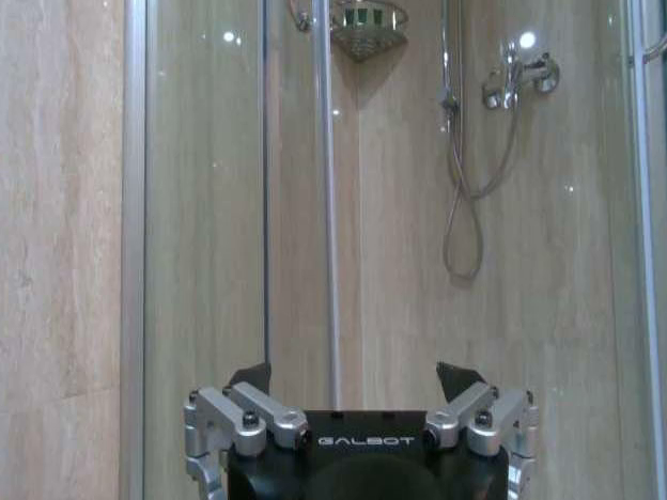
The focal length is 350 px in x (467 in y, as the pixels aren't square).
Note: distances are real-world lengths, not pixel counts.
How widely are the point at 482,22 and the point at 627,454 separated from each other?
3.325ft

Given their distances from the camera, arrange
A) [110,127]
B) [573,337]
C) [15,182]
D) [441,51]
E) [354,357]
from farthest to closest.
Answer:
1. [354,357]
2. [441,51]
3. [573,337]
4. [110,127]
5. [15,182]

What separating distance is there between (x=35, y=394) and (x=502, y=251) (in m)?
1.145

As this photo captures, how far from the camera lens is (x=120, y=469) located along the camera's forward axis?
2.182 ft

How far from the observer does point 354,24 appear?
4.262ft

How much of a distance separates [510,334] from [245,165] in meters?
0.890

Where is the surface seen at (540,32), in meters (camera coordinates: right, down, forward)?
(0.615, -0.485, 1.034)

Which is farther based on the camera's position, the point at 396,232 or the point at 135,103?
the point at 396,232

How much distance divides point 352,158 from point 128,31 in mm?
826

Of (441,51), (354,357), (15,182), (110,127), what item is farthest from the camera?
(354,357)

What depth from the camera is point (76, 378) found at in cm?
62.7

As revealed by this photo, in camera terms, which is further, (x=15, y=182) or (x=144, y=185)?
(x=144, y=185)

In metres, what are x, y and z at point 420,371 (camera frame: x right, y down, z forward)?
(0.302, 0.317, 1.203)

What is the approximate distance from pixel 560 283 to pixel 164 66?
107.3 centimetres

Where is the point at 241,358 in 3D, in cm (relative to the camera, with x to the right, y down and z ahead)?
(-13.8, 12.1, 51.8)

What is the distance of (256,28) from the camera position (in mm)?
525

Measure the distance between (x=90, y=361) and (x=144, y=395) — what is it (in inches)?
4.20

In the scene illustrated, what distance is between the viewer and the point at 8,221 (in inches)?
22.33

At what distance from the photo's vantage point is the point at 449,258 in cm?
116.7

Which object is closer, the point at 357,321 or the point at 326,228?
the point at 326,228

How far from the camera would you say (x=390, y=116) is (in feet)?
4.363

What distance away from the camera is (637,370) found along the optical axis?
86.1 cm

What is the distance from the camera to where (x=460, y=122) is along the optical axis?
1.159 meters
